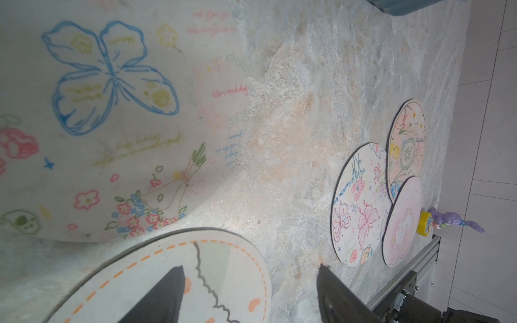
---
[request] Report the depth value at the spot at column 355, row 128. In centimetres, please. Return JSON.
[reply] {"answer_cm": 22.8}
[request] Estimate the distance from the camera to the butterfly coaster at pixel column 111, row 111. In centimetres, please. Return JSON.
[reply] {"answer_cm": 9.9}
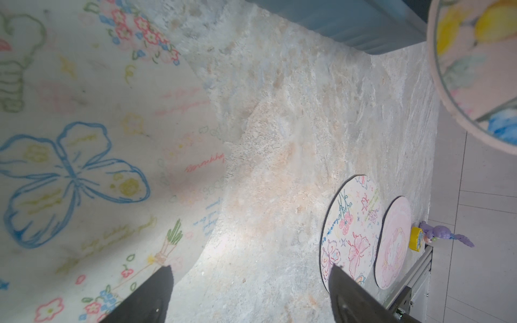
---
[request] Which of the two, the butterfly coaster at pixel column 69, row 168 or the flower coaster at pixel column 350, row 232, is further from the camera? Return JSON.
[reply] {"answer": "flower coaster"}
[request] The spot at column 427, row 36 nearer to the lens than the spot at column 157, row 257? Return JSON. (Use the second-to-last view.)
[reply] {"answer": false}
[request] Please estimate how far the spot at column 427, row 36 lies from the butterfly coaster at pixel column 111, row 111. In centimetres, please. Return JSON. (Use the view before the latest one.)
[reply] {"answer_cm": 46.0}
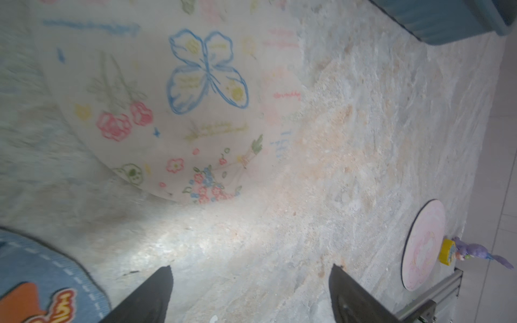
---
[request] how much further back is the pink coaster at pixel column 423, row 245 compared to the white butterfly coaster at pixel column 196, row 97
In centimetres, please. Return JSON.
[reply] {"answer_cm": 23.3}
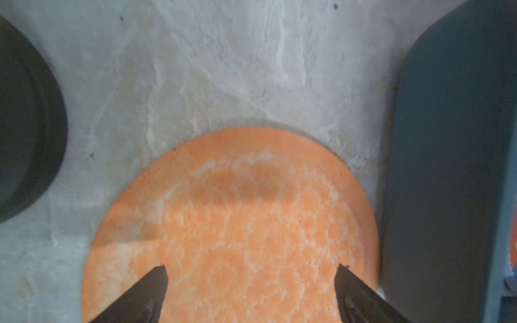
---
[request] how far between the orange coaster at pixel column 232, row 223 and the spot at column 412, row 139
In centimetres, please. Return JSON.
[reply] {"answer_cm": 13.4}
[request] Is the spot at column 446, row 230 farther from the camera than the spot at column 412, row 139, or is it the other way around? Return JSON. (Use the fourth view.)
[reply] {"answer": "spot at column 412, row 139"}
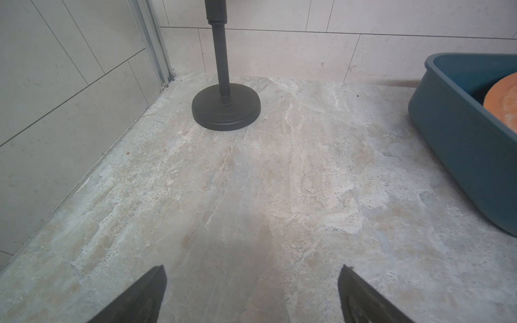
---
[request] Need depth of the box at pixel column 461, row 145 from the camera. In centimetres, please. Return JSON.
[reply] {"answer_cm": 18.6}
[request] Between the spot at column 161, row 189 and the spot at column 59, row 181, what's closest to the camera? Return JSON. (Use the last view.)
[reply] {"answer": "spot at column 161, row 189"}
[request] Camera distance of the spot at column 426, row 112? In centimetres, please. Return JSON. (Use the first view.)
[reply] {"answer_cm": 35.1}
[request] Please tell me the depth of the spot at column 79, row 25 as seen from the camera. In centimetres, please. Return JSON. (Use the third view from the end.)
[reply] {"answer_cm": 9.3}
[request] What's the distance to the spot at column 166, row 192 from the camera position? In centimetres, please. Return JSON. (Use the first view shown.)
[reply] {"answer_cm": 12.0}
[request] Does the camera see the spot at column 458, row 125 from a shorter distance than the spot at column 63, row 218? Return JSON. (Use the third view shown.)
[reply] {"answer": false}
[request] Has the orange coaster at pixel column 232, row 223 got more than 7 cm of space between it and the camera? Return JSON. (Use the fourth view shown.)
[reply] {"answer": true}
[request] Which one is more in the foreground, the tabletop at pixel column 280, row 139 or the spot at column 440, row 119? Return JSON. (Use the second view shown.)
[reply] {"answer": "tabletop at pixel column 280, row 139"}
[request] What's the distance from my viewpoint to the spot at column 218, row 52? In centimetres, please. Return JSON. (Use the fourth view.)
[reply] {"answer_cm": 11.4}
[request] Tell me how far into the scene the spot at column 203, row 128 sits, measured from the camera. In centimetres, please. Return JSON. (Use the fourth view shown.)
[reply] {"answer_cm": 11.6}
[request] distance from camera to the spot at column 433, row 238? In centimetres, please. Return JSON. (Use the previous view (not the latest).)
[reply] {"answer_cm": 10.8}
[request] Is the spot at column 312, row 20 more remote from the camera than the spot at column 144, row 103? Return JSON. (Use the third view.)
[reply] {"answer": true}
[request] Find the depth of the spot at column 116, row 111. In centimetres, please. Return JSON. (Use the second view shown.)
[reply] {"answer_cm": 10.0}
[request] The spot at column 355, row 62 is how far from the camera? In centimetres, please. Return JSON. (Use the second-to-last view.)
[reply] {"answer_cm": 13.6}
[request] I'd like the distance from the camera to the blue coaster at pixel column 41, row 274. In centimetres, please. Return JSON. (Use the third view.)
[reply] {"answer_cm": 10.0}
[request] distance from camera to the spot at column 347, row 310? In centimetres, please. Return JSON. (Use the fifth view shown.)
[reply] {"answer_cm": 8.4}
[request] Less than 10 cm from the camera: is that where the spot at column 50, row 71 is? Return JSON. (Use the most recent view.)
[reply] {"answer": false}
